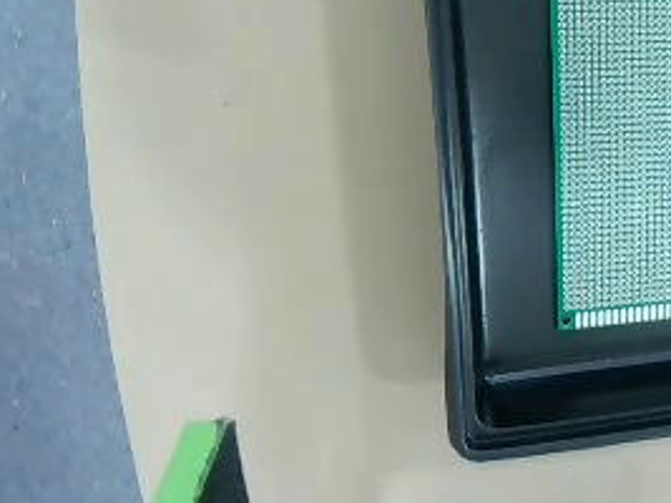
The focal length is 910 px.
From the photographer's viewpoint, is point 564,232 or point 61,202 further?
point 61,202

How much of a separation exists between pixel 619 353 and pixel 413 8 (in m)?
0.133

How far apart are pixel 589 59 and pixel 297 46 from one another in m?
0.087

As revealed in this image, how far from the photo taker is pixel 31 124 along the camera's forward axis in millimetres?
1173

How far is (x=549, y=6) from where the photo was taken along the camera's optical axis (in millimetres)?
253

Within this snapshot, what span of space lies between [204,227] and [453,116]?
0.298 ft

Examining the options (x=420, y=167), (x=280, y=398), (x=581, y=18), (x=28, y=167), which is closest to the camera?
(x=581, y=18)

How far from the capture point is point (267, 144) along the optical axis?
0.274m

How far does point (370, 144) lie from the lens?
0.895 ft

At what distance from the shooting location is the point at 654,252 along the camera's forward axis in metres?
0.281

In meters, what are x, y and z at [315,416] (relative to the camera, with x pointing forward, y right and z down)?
(0.308, -0.008, 0.056)

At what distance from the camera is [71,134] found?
117.5 cm

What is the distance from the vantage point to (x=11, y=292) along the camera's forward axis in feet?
4.153

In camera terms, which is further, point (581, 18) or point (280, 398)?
point (280, 398)

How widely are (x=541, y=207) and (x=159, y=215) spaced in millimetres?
119

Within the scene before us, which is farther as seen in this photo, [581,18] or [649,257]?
[649,257]

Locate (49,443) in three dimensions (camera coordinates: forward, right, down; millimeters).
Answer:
(1358, -451, 302)

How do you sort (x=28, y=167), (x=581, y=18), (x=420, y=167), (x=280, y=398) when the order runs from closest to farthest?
(x=581, y=18) → (x=420, y=167) → (x=280, y=398) → (x=28, y=167)

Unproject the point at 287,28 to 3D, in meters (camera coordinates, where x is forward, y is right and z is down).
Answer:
(0.261, -0.015, -0.065)

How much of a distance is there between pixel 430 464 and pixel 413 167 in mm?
108

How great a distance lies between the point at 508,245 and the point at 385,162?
0.154 feet

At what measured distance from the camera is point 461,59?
24.3 cm

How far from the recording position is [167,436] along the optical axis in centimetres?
31.4
